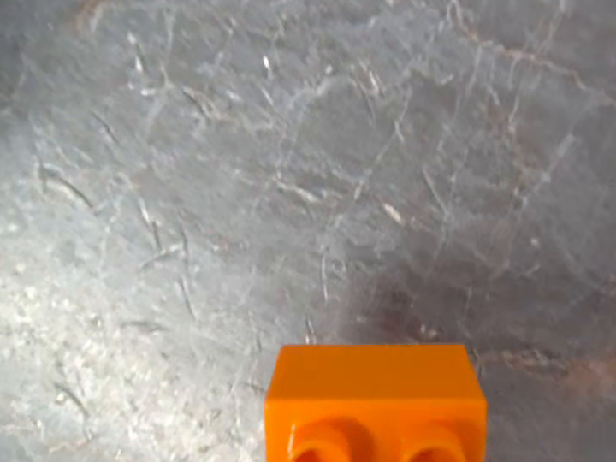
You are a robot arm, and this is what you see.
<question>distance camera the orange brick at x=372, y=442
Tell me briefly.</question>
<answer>Close to 8 centimetres.</answer>
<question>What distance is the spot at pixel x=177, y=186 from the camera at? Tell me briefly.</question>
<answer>Approximately 12 centimetres.</answer>
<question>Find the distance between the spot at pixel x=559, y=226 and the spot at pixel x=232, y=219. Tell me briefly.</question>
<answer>Somewhere around 7 centimetres.</answer>
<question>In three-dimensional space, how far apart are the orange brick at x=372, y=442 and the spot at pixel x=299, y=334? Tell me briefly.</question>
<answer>About 4 centimetres, straight-line.</answer>
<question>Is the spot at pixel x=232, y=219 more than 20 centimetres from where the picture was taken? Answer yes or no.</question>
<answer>No</answer>
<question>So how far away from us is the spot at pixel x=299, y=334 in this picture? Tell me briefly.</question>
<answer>Estimated at 12 centimetres.</answer>
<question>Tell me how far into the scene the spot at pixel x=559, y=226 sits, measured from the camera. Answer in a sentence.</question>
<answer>Its depth is about 11 centimetres.</answer>
